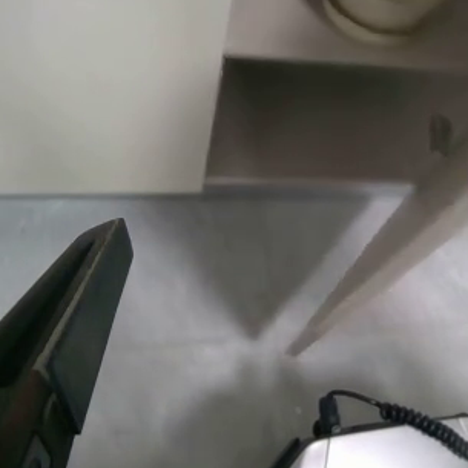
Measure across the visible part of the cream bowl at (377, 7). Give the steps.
Actual span ≈ 13.2 cm
Opposite edges: (324, 7), (438, 7)
Span in pixels = 438 - 324 = 114 px
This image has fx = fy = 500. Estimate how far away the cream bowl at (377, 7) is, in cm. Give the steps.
Depth = focal length × actual span / span in pixels = 500 × 13.2 / 114 = 57.9 cm
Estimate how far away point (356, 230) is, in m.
0.974
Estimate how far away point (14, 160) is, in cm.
66.1
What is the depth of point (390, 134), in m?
0.902
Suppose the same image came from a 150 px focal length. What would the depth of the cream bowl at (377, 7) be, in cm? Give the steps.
Depth = focal length × actual span / span in pixels = 150 × 13.2 / 114 = 17.4 cm
